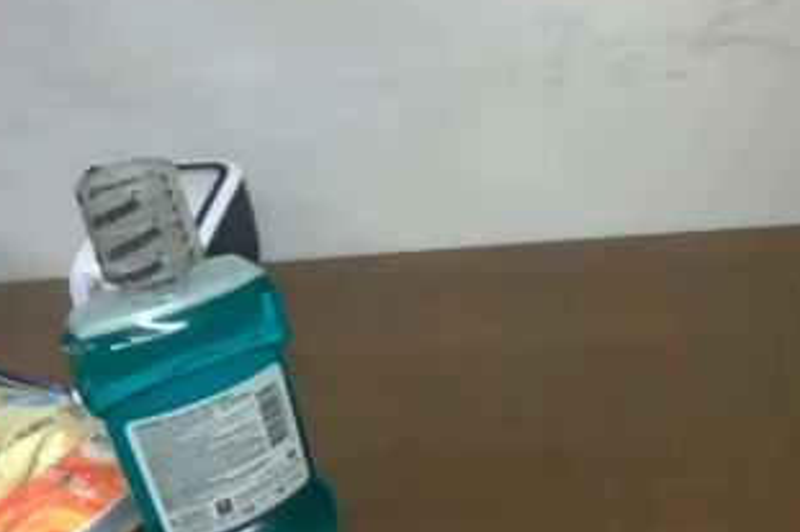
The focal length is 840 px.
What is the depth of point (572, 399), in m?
0.442
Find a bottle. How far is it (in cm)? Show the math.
Location: (173, 343)
Endpoints: (90, 410), (286, 345)
Size in the image = √((286 − 90)² + (410 − 345)²) = 206 px
Real size ≈ 6.8 cm
Depth = focal length × real size / size in the image = 840 × 6.8 / 206 = 27.7 cm
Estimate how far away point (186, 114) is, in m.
0.597
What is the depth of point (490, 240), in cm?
63.4
